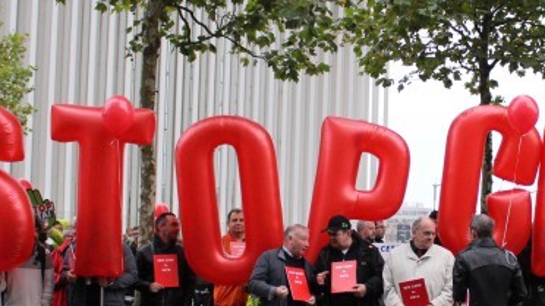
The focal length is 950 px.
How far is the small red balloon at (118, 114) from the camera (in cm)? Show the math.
Edges: (130, 102), (108, 127)
Real size ~ 29.3 cm
Apparent size = sqrt((130 - 108)**2 + (127 - 102)**2) = 33 px
Depth = focal length * real size / apparent size = 950 * 29.3 / 33 = 843.5 cm
